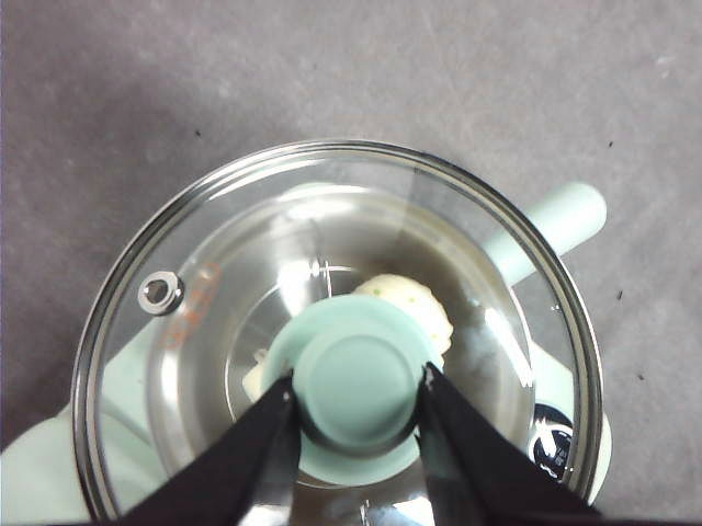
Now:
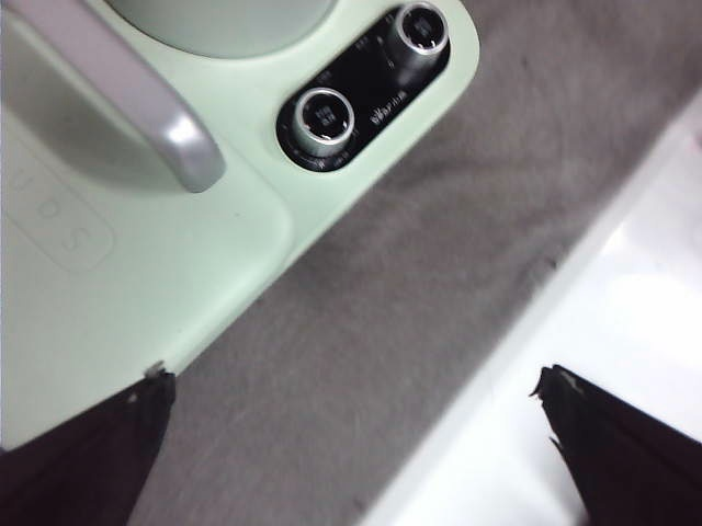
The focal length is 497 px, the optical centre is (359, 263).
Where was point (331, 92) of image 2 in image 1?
out of view
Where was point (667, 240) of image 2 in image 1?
out of view
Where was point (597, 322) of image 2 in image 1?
out of view
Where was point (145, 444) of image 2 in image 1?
on the gripper
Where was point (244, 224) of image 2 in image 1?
out of view
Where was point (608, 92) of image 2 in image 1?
out of view
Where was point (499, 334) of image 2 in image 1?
out of view
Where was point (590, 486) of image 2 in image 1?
on the gripper
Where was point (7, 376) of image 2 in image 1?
out of view
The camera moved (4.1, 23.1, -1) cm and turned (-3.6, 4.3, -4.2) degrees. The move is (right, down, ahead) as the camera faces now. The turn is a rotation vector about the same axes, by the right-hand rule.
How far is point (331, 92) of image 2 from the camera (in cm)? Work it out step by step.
In image 1: out of view, so can't triangulate
Depth ≈ 27.6 cm
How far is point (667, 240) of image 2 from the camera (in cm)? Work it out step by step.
In image 1: out of view, so can't triangulate
Depth ≈ 40.3 cm
